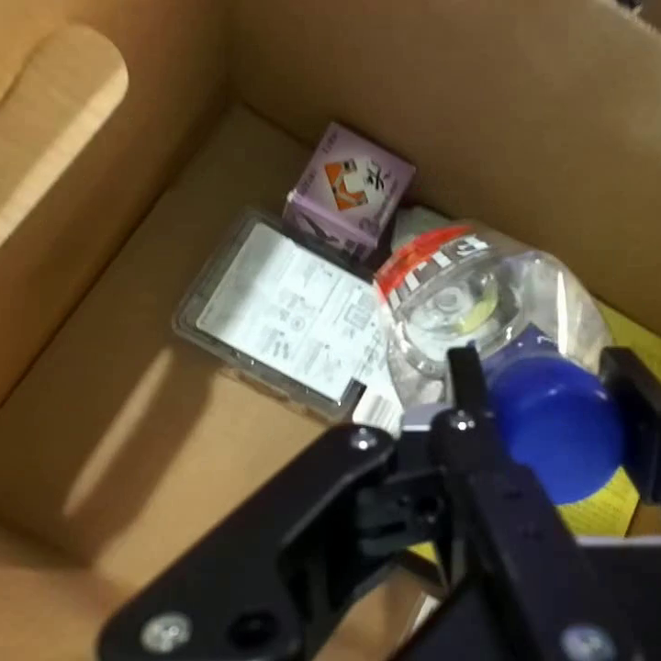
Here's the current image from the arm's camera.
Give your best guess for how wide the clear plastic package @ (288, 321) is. 12.5 centimetres.
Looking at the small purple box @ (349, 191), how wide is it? 5.8 centimetres.
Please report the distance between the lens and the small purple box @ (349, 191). 41.6 centimetres.
